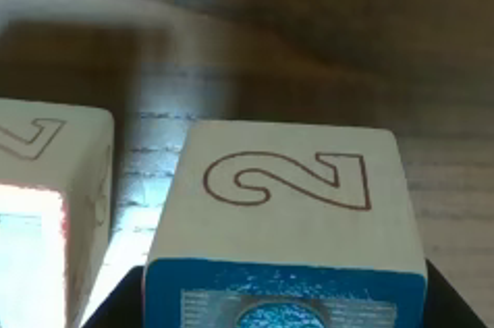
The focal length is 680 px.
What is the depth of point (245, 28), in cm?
11.4
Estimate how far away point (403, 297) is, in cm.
7.4
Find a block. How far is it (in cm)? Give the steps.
Position in the image: (285, 270)
Edge pixels: (146, 283), (424, 283)
Span in pixels = 424 - 146 = 278 px
Physical span ≈ 3.0 cm
Distance from the camera = focal length · physical span / span in pixels = 680 · 3.0 / 278 = 7.3 cm
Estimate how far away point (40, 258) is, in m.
0.092
